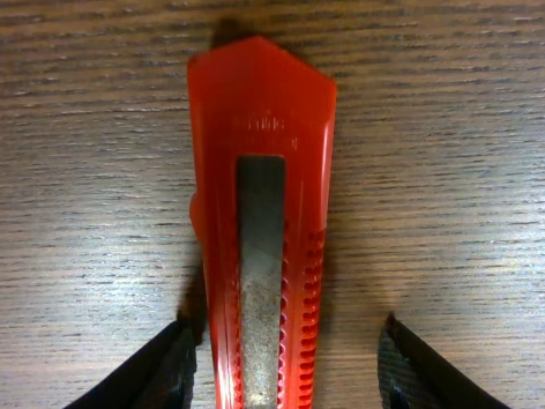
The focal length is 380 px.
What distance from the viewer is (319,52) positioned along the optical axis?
2.52 inches

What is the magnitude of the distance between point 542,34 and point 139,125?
7.3 centimetres

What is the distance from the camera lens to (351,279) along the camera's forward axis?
0.284ft

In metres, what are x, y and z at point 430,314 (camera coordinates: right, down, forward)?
(0.039, 0.027, 0.091)

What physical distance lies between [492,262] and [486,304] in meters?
0.01

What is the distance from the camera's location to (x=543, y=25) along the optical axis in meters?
0.06

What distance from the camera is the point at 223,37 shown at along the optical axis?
64 mm

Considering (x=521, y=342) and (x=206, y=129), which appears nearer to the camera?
(x=206, y=129)

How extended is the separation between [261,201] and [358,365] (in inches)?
2.36

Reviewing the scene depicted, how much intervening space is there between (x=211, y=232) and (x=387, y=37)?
4.6 cm

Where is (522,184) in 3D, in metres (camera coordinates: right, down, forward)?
(0.051, -0.004, 0.073)

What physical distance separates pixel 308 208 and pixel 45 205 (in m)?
0.06

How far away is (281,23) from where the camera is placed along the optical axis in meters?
0.06

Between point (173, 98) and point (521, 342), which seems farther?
point (521, 342)

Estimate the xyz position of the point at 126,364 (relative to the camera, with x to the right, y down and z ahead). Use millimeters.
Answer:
(-27, 30, 71)

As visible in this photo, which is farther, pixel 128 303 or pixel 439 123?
pixel 128 303

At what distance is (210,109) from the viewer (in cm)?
6.2

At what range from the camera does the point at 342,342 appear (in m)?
0.10

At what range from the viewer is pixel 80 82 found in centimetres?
7.0

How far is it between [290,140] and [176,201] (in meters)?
0.03

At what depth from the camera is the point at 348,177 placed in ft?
0.24
